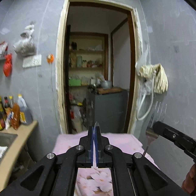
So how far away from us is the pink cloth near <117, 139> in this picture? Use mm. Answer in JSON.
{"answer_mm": 514}
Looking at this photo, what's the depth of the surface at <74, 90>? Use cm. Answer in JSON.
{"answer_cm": 203}
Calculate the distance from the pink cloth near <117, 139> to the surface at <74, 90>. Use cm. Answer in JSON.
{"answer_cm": 171}
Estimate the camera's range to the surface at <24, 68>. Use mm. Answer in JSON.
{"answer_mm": 550}
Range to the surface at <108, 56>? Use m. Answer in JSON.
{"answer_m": 1.87}
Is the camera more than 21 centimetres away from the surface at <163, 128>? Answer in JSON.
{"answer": false}
